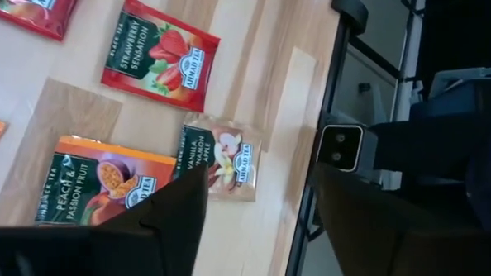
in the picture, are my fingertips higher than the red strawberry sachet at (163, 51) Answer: no
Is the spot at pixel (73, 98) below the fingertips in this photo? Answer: no
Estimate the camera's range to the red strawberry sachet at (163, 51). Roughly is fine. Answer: 20 centimeters
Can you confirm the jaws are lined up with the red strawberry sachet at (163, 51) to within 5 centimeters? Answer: no
